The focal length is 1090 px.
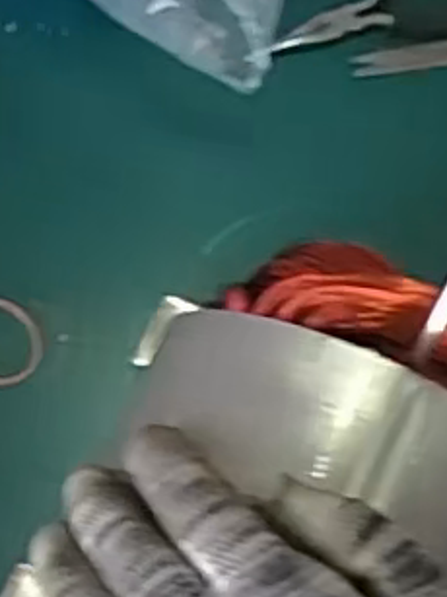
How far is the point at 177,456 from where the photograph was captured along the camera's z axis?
12.14 inches

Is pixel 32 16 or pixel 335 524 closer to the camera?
pixel 335 524

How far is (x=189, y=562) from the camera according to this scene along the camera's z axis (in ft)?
0.962

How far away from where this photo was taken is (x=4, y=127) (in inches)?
21.87

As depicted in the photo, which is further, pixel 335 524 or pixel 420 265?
pixel 420 265

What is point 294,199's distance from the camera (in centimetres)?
55.7

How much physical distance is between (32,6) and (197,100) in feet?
0.335

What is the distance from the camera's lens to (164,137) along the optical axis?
554 mm

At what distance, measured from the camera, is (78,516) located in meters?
0.316

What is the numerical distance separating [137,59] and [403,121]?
137 mm

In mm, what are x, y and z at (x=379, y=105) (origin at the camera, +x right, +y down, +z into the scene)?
(79, -96, 567)

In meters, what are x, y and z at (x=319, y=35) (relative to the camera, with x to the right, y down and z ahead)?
(0.048, -0.132, 0.573)

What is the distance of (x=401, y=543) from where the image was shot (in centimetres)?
29.1

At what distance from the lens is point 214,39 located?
1.729ft

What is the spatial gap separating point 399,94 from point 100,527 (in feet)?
1.101

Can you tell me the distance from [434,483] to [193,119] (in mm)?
285

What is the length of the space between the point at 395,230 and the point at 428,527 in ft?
0.865

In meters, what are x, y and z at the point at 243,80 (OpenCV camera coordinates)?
(0.009, -0.102, 0.527)

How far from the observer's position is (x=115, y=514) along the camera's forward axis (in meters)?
0.305

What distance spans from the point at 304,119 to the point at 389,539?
0.310m
